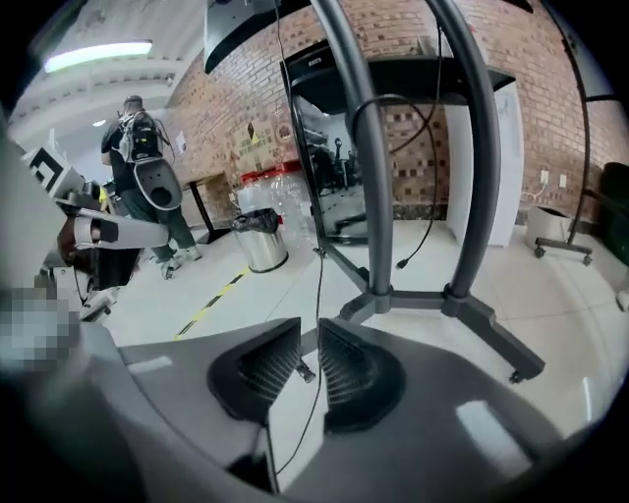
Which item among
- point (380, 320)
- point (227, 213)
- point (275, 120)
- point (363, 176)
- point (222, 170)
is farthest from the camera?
point (227, 213)

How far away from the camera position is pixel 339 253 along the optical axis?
533mm

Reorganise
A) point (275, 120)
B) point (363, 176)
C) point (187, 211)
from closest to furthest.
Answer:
point (363, 176)
point (275, 120)
point (187, 211)

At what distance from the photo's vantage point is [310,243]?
892 millimetres

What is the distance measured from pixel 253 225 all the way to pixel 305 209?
310 mm

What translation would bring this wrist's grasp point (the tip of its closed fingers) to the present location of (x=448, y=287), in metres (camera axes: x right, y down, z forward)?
(0.329, 0.039, 0.166)

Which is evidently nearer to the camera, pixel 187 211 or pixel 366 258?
pixel 366 258

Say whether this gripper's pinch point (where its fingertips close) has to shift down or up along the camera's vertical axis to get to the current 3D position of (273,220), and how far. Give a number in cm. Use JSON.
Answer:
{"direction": "up", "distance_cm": 18.4}

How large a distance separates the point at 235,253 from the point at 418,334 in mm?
1120

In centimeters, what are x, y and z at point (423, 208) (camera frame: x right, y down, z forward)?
(71.9, -26.0, 81.8)

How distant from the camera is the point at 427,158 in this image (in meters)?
0.664

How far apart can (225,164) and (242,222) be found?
4.253ft

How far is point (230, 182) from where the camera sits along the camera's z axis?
4.803 ft

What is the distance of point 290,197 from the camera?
749mm

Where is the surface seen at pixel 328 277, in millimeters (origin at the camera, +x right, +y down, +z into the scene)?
(66, 121, 607)

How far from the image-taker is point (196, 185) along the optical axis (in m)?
1.416

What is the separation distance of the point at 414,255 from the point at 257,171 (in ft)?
3.069

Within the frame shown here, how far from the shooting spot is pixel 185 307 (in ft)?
1.904

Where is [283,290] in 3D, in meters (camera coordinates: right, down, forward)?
(-0.121, 0.173, 0.592)

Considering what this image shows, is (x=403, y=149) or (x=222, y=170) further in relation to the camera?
(x=222, y=170)

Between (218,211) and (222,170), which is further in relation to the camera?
(218,211)

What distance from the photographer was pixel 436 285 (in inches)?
16.48

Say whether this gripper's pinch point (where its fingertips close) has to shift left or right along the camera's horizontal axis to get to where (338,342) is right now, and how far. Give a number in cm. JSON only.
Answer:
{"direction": "right", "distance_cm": 2.3}

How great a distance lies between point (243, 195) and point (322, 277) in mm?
667

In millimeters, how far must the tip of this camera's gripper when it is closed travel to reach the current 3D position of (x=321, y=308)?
398

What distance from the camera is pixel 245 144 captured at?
0.723 metres

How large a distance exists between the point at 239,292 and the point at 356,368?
686 millimetres
